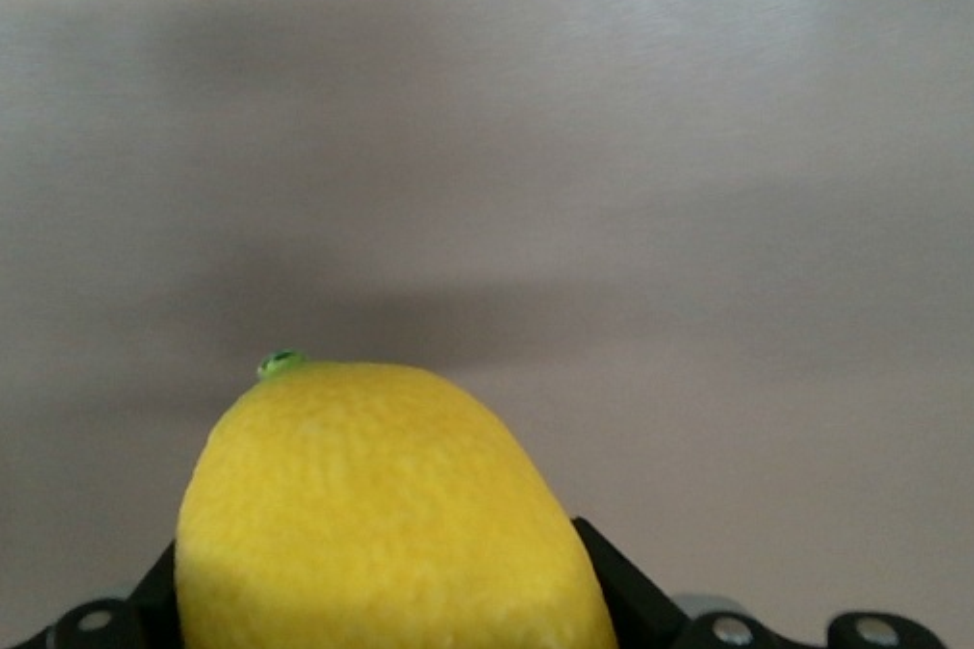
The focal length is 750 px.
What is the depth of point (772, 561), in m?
0.28
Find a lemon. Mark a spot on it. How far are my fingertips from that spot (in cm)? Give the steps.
Where the fingertips would meet: pixel (402, 522), depth: about 16.4 cm
Lemon: pixel (380, 555), depth: about 10.1 cm
Ahead = object depth - fingertip depth = 10.1 - 16.4 = -6.3 cm
Right of the fingertips: about 0.1 cm
Down from the fingertips: about -1.8 cm
Straight-line distance = sqrt(ahead^2 + right^2 + down^2) = sqrt((-6.3)^2 + 0.1^2 + (-1.8)^2) = 6.6 cm
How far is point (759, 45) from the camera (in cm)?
22.8
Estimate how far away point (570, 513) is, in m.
0.28
